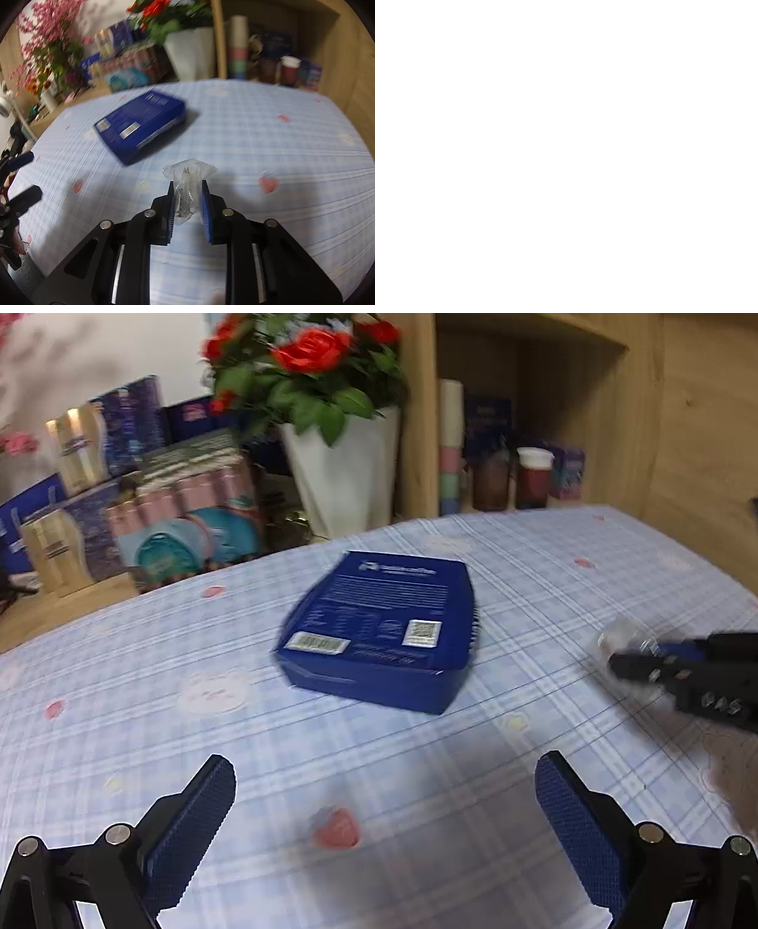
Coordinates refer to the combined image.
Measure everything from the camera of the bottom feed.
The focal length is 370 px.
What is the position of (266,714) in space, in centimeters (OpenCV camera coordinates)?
(-8.1, 6.6, 25.3)

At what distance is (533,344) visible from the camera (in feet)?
2.10

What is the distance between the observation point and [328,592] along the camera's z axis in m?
0.30

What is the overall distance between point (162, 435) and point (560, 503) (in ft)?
2.52

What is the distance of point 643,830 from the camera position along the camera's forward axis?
0.193ft

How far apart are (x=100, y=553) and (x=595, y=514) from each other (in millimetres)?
879

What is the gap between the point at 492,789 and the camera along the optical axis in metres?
0.20

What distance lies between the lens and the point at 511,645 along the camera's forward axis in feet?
0.98

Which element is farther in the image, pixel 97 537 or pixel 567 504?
pixel 567 504

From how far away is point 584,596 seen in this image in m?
0.35

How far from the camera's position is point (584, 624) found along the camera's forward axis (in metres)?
0.32

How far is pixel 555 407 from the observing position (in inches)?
26.54

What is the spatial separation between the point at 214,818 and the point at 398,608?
21.3 cm

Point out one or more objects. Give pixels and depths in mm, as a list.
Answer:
- dark blue box (377,627): 264 mm
- tabletop (80,731): 238 mm

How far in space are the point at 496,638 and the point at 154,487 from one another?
54.0cm

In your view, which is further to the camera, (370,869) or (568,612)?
(568,612)

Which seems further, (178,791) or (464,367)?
(464,367)

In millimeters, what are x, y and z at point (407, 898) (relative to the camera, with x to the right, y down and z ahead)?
(14, 136, 147)
